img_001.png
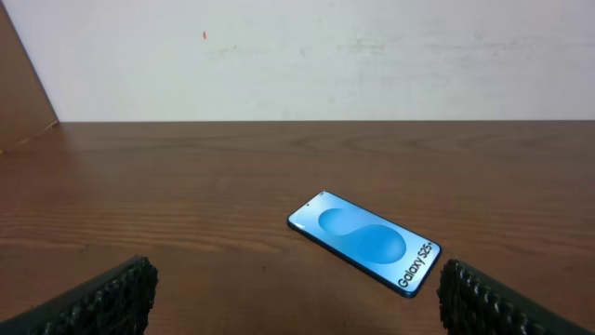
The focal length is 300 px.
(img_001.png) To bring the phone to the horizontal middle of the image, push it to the left.
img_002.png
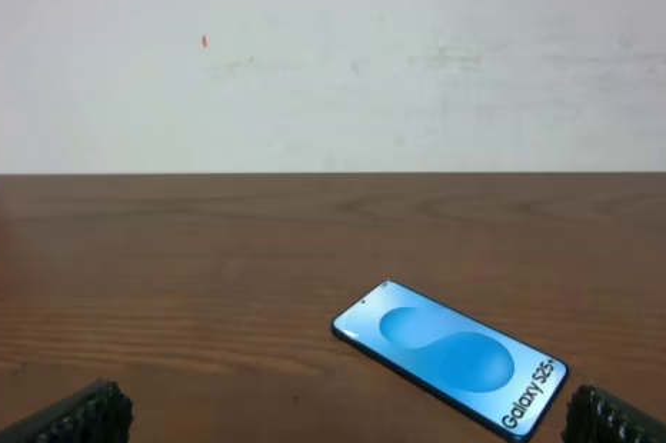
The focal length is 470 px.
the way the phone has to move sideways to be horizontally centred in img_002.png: left.
